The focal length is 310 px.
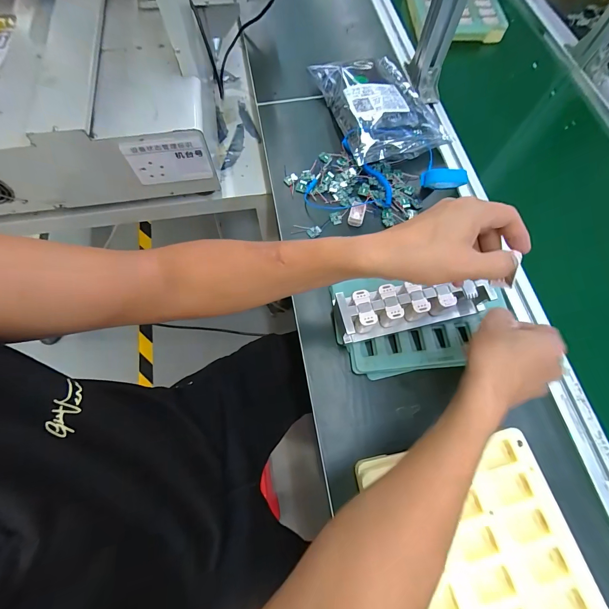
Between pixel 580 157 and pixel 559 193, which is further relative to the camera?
pixel 559 193

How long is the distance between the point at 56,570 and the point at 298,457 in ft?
3.329

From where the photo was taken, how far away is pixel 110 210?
1.922 feet

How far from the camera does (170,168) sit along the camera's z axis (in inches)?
20.21

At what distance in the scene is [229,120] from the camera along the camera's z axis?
0.682 metres

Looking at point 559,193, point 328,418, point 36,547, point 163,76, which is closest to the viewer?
point 36,547

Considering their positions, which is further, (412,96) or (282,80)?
(282,80)

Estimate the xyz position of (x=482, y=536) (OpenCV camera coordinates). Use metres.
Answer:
(0.171, 0.223, 0.300)

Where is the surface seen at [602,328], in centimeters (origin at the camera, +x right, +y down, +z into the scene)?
(87.1, 7.1, 91.0)

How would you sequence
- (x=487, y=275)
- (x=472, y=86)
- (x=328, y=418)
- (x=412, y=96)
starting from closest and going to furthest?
(x=487, y=275) < (x=328, y=418) < (x=412, y=96) < (x=472, y=86)

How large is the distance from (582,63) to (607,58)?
5.0 cm

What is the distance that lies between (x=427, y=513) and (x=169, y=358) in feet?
2.878

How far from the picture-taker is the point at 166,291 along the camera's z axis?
11.26 inches

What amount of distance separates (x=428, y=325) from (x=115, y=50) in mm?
688

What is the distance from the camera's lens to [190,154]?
0.493 meters

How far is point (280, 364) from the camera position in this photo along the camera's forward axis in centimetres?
55.3

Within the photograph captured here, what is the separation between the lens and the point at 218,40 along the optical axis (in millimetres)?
681

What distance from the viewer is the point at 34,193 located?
0.521 metres

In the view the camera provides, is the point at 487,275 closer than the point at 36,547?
No

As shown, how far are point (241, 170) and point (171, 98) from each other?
16.3cm

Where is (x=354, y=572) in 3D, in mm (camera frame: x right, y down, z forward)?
(33, 176, 204)

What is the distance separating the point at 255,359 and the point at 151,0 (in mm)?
655

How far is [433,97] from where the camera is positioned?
0.601 metres
